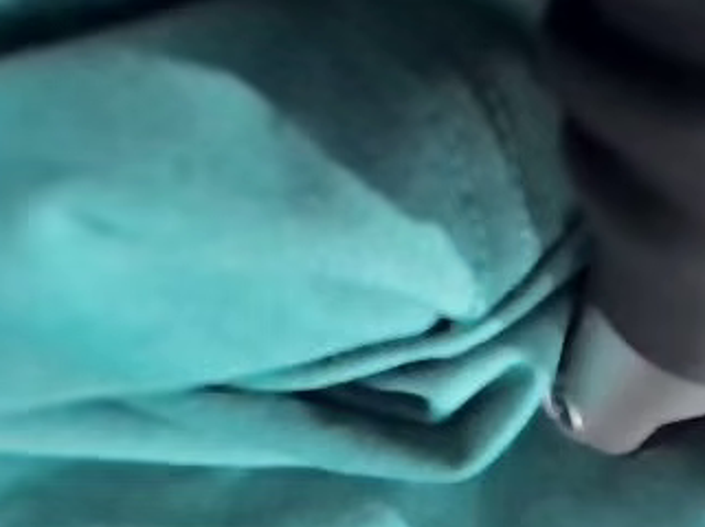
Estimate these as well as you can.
[INFO] the teal cloth near <189, 211> depth: 76 millimetres
[INFO] depth at pixel <312, 359>: 83 millimetres
[INFO] camera range to pixel <655, 178>: 57 millimetres
